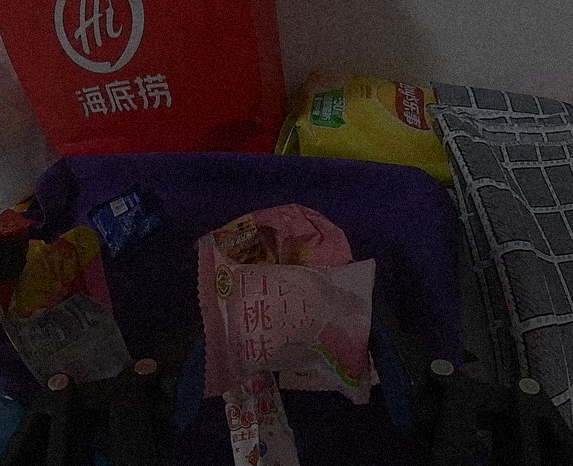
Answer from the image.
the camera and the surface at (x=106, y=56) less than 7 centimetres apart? no
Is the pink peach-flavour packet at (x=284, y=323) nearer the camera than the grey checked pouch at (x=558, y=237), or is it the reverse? the pink peach-flavour packet
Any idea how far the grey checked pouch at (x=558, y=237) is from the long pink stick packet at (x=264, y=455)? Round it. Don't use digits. twenty-three centimetres
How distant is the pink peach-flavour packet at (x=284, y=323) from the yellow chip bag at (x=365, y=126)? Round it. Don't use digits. eighteen centimetres
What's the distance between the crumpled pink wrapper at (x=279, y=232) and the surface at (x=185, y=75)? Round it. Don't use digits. thirteen centimetres
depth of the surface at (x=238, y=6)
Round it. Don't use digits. fourteen centimetres
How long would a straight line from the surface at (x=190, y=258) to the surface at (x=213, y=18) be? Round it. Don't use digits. sixteen centimetres
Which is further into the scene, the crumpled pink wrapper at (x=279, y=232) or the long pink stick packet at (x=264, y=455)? the crumpled pink wrapper
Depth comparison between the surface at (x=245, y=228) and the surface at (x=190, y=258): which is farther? the surface at (x=190, y=258)
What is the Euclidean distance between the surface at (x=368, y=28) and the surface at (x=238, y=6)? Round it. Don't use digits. sixteen centimetres
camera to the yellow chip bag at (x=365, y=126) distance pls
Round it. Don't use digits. twenty-three centimetres
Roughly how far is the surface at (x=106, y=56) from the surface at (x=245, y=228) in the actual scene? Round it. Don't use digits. seventeen centimetres
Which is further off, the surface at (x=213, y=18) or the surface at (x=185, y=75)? the surface at (x=185, y=75)
